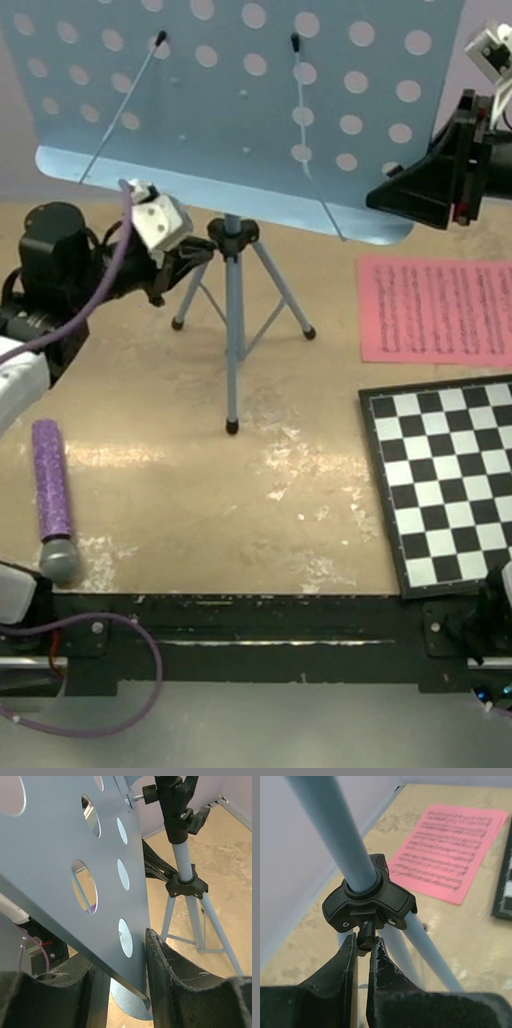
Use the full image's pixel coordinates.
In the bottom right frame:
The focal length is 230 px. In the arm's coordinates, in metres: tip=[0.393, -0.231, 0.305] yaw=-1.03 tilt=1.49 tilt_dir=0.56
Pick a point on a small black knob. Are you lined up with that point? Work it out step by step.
Small black knob: at (365, 936)
Going straight down, the gripper lands at: (365, 941)
Gap right in the picture ≈ 0.005 m
Gap up in the picture ≈ -0.004 m
Picture right, in the arm's axes = (cos(yaw), sin(yaw)) = (cos(-1.03), sin(-1.03)) = (0.515, -0.857)
Picture up, in the arm's axes = (-sin(yaw), cos(yaw)) = (0.857, 0.515)
Move = gap right × picture right + gap up × picture up = 0.005 × (0.515, -0.857) + (-0.004) × (0.857, 0.515) = (-0.001, -0.006) m
Goal = tip + move = (0.393, -0.231) + (-0.001, -0.006) = (0.392, -0.237) m
Length of the move = √((-0.001)² + (-0.006)²) = 0.006 m
Lined up (within 0.02 m)? 0.006 < 0.02, so yes
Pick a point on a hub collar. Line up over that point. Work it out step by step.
Hub collar: at (369, 902)
Going straight down, the gripper lands at: (365, 941)
Gap right in the picture ≈ 0.009 m
Gap up in the picture ≈ 0.015 m
Picture right, in the arm's axes = (cos(yaw), sin(yaw)) = (cos(-1.03), sin(-1.03)) = (0.515, -0.857)
Picture up, in the arm's axes = (-sin(yaw), cos(yaw)) = (0.857, 0.515)
Move = gap right × picture right + gap up × picture up = 0.009 × (0.515, -0.857) + 0.015 × (0.857, 0.515) = (0.017, 0.000) m
Goal = tip + move = (0.393, -0.231) + (0.017, 0.000) = (0.410, -0.231) m
Length of the move = √(0.017² + 0.000²) = 0.017 m
Lined up already (within 0.02 m)? 0.017 < 0.02, so yes
